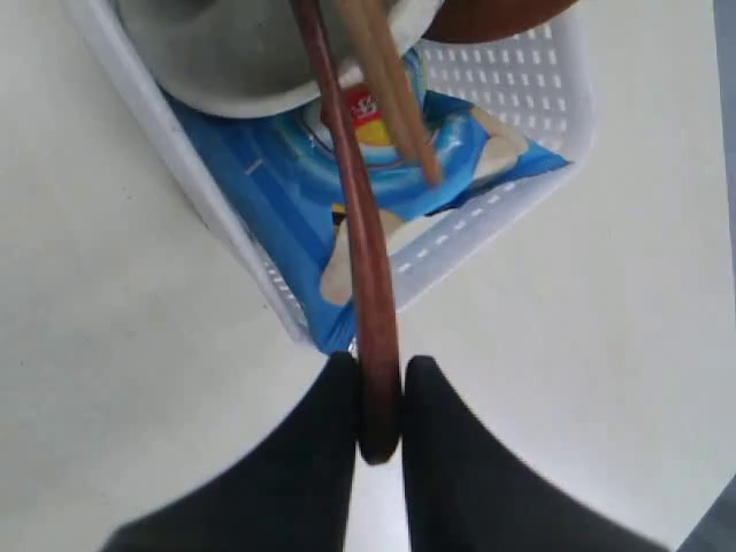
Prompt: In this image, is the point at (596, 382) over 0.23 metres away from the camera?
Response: Yes.

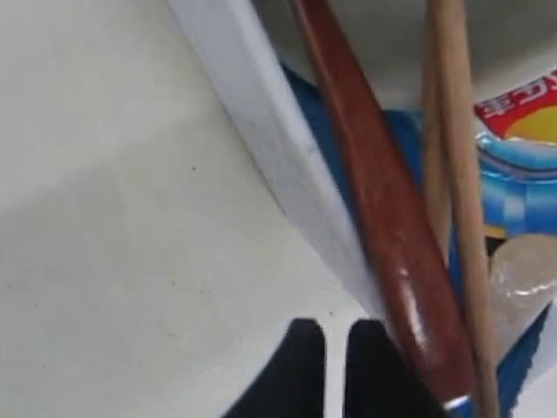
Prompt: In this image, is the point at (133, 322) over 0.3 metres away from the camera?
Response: No.

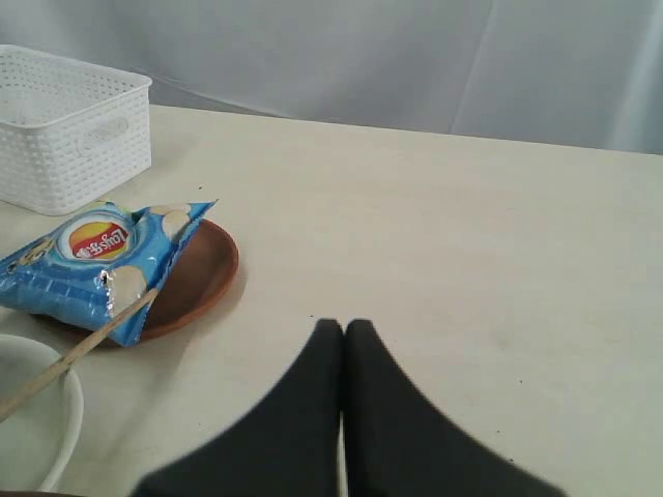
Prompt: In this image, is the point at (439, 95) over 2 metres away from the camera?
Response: No.

